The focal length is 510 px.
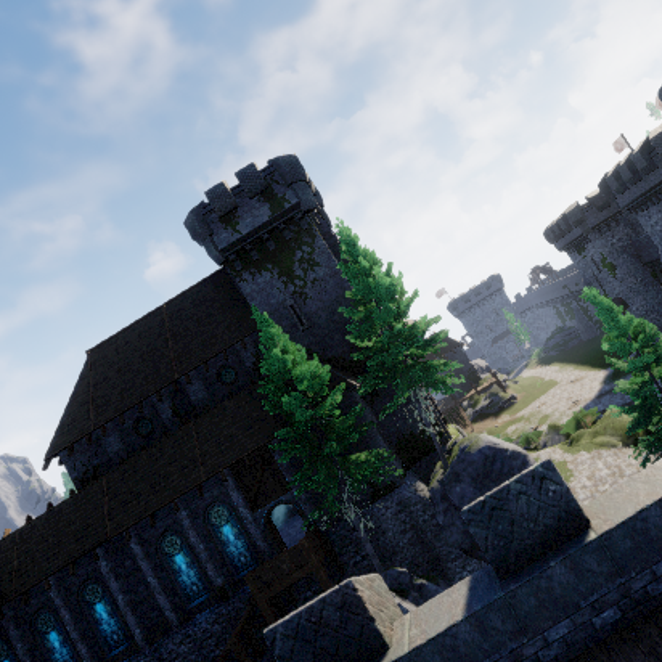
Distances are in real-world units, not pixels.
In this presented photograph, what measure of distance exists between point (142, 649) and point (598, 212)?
169 feet

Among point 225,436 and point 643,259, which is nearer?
point 225,436

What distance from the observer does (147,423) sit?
33.5 metres

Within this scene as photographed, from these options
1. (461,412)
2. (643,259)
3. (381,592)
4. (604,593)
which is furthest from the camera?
(461,412)

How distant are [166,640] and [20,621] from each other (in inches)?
330

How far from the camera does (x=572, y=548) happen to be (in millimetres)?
6202

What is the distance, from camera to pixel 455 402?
6516 cm

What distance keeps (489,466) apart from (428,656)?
19.3 metres

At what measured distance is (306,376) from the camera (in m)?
24.3

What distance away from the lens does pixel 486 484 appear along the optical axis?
24.4 meters

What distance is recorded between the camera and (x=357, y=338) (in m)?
25.8

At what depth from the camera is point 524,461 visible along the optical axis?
2557 cm

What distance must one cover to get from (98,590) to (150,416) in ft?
30.5

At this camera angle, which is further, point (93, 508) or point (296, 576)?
point (93, 508)

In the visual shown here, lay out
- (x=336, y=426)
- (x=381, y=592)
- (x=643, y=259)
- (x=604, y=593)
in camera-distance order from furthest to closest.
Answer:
(x=643, y=259) > (x=336, y=426) > (x=381, y=592) > (x=604, y=593)

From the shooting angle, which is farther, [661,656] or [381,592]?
[381,592]

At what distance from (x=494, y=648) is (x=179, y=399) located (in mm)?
28842

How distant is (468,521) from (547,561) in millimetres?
1033

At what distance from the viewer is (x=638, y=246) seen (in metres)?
48.4

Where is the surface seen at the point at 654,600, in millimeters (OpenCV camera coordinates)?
(3855, 3181, 5979)

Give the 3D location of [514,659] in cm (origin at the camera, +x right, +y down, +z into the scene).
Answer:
(223, 391, 626)

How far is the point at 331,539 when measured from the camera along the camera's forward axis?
91.0ft

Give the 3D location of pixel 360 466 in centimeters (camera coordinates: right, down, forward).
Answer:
(147, 609, 2386)
